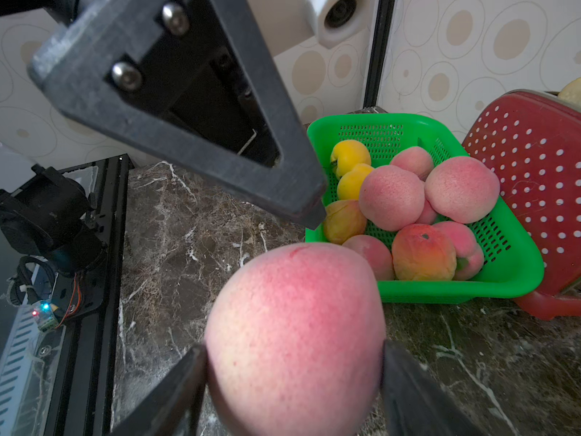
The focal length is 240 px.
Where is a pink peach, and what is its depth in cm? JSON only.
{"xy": [392, 194], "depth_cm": 30.1}
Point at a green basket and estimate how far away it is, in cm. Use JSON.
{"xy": [511, 274], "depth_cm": 27.6}
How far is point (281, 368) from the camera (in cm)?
7.5
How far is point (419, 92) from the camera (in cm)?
64.8
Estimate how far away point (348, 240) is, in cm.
33.2
